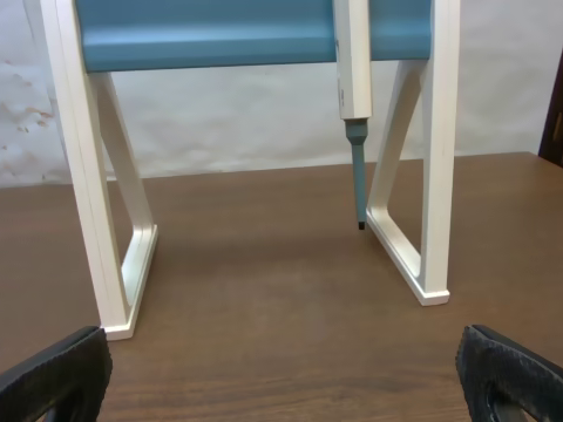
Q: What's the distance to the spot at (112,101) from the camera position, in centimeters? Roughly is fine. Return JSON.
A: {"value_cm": 33}
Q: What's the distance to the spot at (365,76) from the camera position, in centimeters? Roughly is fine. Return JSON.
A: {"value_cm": 27}
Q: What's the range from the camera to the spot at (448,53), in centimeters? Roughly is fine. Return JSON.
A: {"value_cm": 29}
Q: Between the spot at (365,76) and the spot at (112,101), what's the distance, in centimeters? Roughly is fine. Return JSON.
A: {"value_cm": 21}
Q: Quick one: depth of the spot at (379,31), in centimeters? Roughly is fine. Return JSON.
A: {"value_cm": 29}
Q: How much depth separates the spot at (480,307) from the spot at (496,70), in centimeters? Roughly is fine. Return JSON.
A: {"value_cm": 28}
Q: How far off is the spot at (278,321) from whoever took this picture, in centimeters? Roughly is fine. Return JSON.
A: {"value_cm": 35}
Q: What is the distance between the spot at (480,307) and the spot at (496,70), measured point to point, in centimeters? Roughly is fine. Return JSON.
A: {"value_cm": 46}
